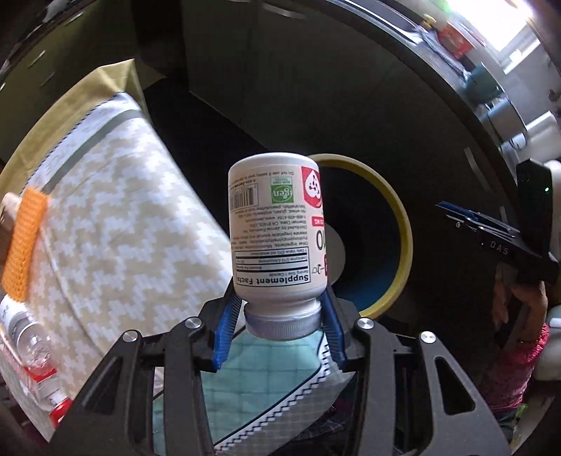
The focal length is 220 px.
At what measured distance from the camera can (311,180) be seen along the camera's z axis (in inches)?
3.56

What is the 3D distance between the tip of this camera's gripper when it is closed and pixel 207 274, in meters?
0.08

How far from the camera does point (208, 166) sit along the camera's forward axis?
34.75 inches

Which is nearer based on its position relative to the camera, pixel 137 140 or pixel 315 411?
pixel 315 411

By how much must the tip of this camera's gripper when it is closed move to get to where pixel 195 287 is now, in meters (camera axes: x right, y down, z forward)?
(-0.071, 0.015, 0.040)

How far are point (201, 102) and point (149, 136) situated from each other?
0.98 metres

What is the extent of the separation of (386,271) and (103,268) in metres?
0.37

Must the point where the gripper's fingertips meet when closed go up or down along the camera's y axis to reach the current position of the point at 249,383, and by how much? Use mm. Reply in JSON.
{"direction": "down", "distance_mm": 105}

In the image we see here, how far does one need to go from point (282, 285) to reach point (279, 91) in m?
0.69

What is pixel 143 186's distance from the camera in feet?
0.59

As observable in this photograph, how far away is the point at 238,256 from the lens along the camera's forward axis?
0.09m

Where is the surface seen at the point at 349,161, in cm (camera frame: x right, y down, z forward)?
(10.1, -9.7, 28.6)

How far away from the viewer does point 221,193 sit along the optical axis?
0.87 metres

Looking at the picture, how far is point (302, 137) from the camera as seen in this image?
70.7cm

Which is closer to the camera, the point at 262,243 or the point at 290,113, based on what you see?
the point at 262,243

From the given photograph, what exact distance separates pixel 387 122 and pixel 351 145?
15.7 centimetres

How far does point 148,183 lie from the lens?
0.594ft

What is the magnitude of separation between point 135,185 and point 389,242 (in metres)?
0.35

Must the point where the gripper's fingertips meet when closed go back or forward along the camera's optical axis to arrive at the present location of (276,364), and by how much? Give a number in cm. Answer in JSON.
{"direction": "forward", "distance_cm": 3.7}

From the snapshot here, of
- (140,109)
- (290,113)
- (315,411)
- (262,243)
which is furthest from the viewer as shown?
(290,113)

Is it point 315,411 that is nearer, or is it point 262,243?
point 262,243

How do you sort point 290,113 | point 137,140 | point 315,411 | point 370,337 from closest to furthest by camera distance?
point 370,337, point 315,411, point 137,140, point 290,113

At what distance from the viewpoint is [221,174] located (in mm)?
884

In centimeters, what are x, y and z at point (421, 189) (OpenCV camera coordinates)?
(41.0, -11.7, 51.2)

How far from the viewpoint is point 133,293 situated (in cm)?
15.6

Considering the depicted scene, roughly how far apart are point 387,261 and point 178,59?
1.19m

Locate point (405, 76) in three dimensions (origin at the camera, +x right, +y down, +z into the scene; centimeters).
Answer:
(26.6, -32.1, 30.5)
